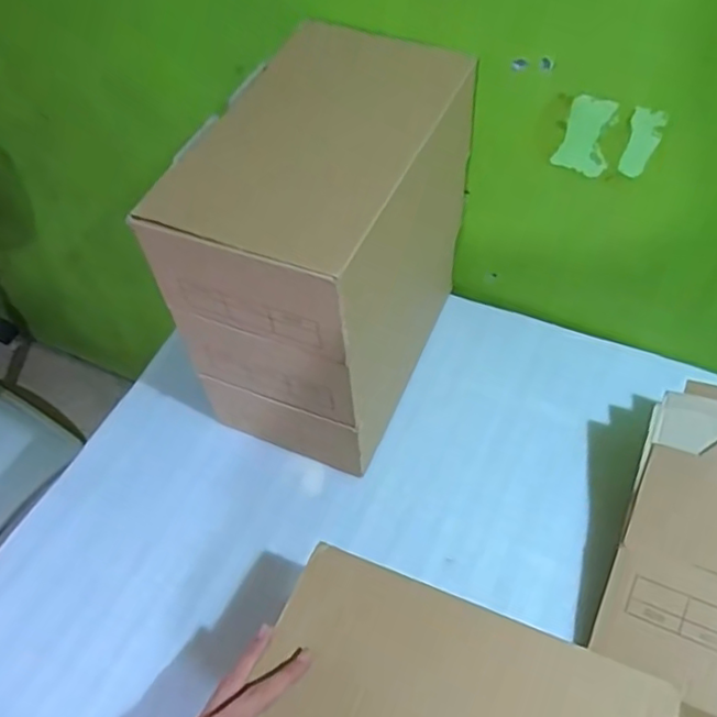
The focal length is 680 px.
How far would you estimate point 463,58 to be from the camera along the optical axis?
67.5 cm

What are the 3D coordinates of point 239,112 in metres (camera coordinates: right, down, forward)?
(-0.111, -0.229, 0.638)

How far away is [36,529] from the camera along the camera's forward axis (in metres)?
0.766

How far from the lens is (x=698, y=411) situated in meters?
0.701

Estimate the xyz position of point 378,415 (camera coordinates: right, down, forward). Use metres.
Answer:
(0.024, 0.066, 0.802)

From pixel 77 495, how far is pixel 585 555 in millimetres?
569

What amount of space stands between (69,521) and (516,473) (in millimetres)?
507

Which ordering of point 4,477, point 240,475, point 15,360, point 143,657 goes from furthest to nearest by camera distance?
point 15,360 > point 4,477 > point 240,475 > point 143,657

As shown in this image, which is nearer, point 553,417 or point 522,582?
point 522,582

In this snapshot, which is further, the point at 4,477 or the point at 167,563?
the point at 4,477

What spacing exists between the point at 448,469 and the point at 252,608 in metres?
0.262

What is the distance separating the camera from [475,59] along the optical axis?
2.205 feet

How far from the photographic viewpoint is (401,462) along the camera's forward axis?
2.607 ft

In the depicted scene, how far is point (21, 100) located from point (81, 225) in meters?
0.324

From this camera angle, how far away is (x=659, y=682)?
541mm

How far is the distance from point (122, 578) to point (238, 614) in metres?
0.130

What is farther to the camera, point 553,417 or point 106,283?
point 106,283

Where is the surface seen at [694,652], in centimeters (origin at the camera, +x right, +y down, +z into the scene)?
(30.5, 26.7, 62.0)

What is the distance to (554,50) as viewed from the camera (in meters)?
0.632

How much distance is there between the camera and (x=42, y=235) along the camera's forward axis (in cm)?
144.9

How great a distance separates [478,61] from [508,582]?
1.735ft

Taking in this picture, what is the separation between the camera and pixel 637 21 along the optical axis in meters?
0.577

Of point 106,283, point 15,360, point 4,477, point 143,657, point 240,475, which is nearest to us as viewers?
point 143,657
